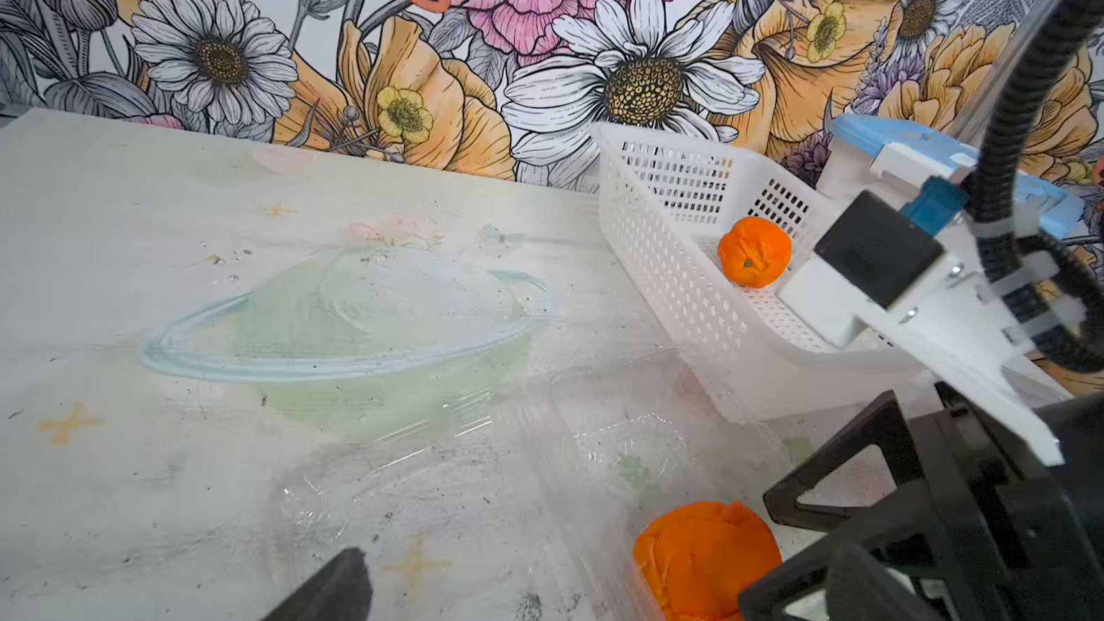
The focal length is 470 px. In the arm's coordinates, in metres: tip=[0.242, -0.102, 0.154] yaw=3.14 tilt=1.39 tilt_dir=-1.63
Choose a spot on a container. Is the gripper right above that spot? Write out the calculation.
Container: at (623, 457)
Going straight down, the gripper lands: below the picture
Error right in the picture ≈ 0.056 m
Error up in the picture ≈ 0.139 m
Picture right, in the arm's axes = (cos(yaw), sin(yaw)) = (cos(3.14), sin(3.14)) = (-1.000, 0.002)
Picture up, in the arm's axes = (-sin(yaw), cos(yaw)) = (-0.002, -1.000)
Move = error right × picture right + error up × picture up = 0.056 × (-1.000, 0.002) + 0.139 × (-0.002, -1.000) = (-0.056, -0.139) m
Goal = tip + move = (0.242, -0.102) + (-0.056, -0.139) = (0.186, -0.241) m
Distance to move = √((-0.056)² + (-0.139)²) = 0.150 m
Lined up (within 0.02 m)? 0.150 ≥ 0.02, so no
